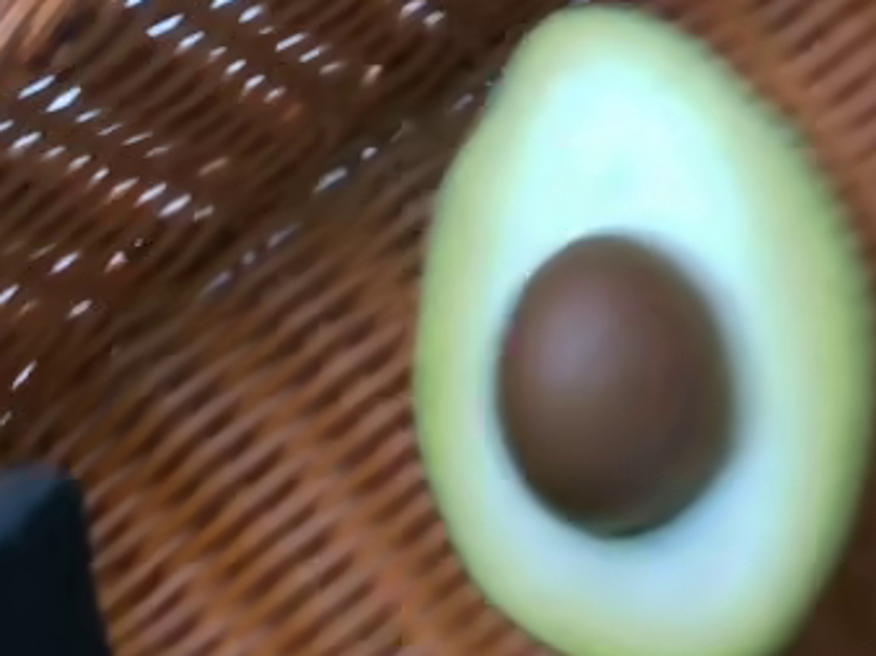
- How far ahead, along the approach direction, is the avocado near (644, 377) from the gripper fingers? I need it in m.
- 0.060 m
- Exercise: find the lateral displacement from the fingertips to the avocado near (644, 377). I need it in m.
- Left 0.005 m
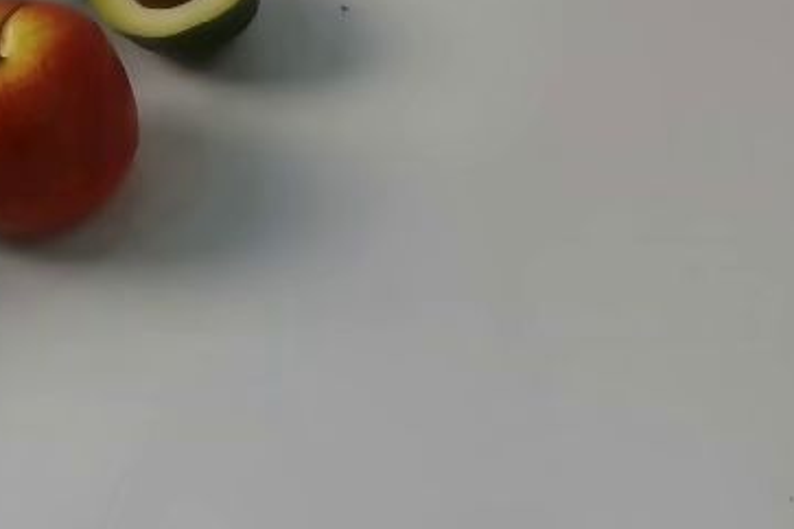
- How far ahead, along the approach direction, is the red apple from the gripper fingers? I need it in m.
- 0.299 m
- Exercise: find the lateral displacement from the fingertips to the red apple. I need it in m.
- Left 0.133 m
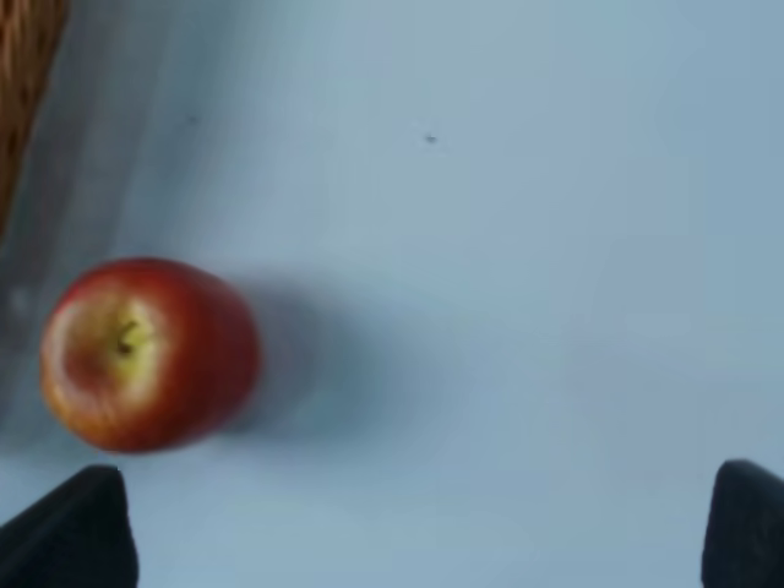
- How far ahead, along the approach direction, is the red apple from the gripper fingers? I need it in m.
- 0.144 m
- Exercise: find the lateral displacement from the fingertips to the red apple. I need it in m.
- Left 0.093 m
